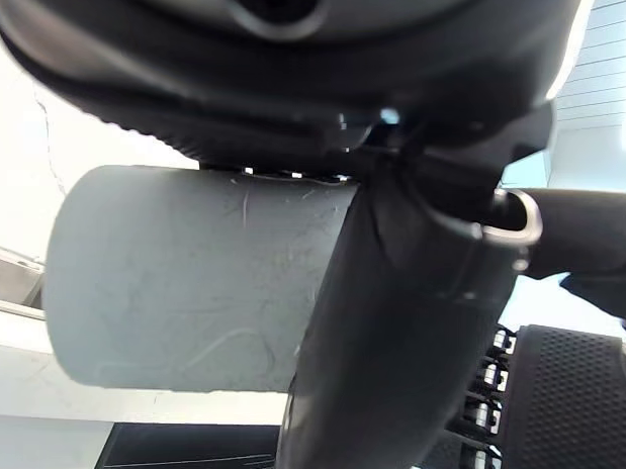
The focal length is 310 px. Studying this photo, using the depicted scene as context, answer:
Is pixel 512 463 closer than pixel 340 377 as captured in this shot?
No

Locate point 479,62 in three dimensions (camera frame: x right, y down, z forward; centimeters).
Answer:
(2.2, -2.3, 4.1)

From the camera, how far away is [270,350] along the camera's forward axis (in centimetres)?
7.7

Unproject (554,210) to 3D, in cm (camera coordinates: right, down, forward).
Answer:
(9.1, -0.9, 11.1)

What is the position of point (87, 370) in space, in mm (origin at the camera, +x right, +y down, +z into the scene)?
(-55, 33, 77)

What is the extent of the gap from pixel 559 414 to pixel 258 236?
0.132m

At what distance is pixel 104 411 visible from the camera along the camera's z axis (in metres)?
0.206

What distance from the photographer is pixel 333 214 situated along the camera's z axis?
0.257ft

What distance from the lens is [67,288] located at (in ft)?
0.249

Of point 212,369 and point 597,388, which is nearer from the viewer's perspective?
point 212,369

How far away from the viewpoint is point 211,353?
0.077 metres

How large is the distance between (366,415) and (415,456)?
18 mm

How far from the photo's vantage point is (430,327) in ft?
0.174

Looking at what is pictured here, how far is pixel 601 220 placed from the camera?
106mm

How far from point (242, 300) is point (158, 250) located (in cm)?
2.4

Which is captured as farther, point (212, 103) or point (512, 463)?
point (512, 463)

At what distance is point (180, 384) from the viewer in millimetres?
80

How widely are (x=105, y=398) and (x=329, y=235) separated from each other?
22.0 centimetres

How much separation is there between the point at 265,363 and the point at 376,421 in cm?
3.0

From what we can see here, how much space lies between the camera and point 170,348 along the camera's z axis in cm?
7.7

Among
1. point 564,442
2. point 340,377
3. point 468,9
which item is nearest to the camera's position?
point 468,9

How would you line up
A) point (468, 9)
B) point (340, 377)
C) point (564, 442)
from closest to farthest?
point (468, 9), point (340, 377), point (564, 442)
